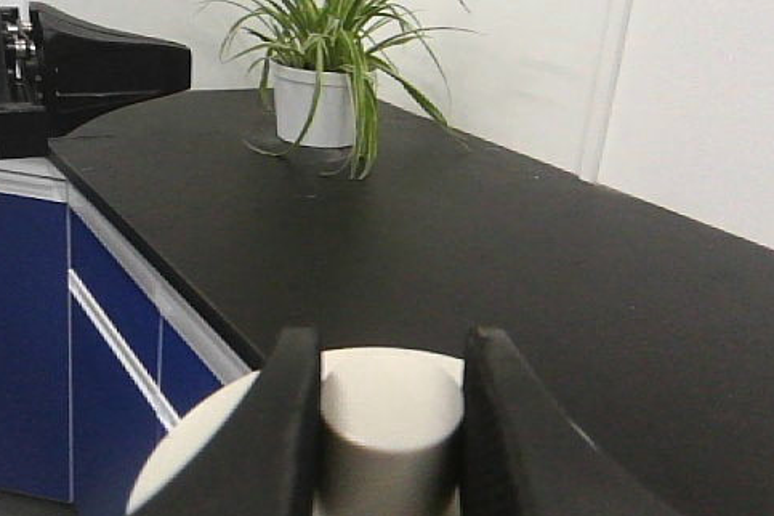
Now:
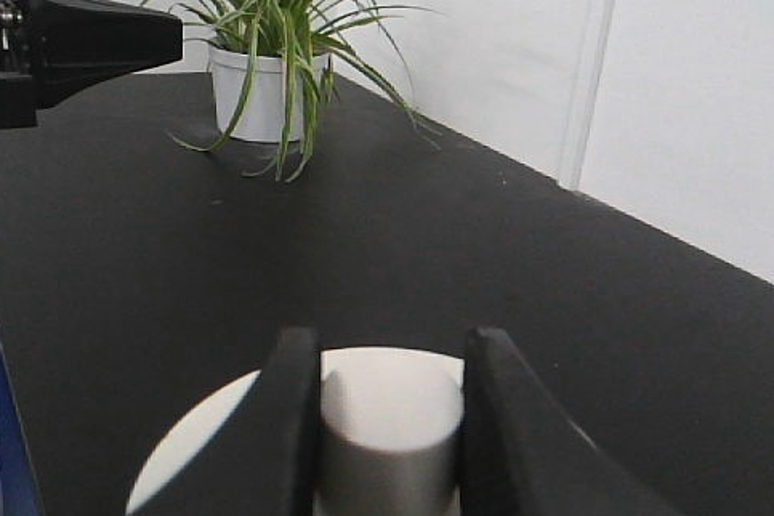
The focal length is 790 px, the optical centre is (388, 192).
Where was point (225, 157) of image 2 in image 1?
[295, 161]
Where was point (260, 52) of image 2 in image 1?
[325, 68]
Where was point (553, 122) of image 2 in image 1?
[573, 125]
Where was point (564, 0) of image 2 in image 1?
[582, 22]
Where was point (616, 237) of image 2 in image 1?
[642, 217]
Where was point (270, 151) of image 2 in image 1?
[333, 155]
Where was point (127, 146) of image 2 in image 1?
[214, 152]
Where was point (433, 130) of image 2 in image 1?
[460, 136]
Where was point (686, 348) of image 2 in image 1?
[723, 294]
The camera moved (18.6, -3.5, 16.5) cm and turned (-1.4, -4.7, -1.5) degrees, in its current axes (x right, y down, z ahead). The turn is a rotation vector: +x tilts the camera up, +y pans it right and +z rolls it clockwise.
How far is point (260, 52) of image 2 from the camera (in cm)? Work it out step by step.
In image 1: (325, 68)
Lens distortion: small
Corrected for the turn = (325, 68) rotated by (1.4, 4.7, 1.5) degrees = (393, 48)
Shift in x = 393 - 260 = 133 px
Pixels from centre = 393 - 388 = 5 px
Depth = (focal length · move right - pixels from centre · move ahead) / shift = (790 · 18.6 - 5 · 16.5) / 133 = (14694 - 82.5) / 133 = 14611.5 / 133 = 109.9 cm
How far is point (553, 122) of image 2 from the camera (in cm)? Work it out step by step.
In image 1: (573, 125)
Lens distortion: small
Corrected for the turn = (573, 125) rotated by (1.4, 4.7, 1.5) degrees = (645, 110)
Shift in x = 645 - 553 = 92 px
Pixels from centre = 645 - 388 = 257 px
Depth = (focal length · move right - pixels from centre · move ahead) / shift = (790 · 18.6 - 257 · 16.5) / 92 = (14694 - 4240.5) / 92 = 10453.5 / 92 = 113.6 cm
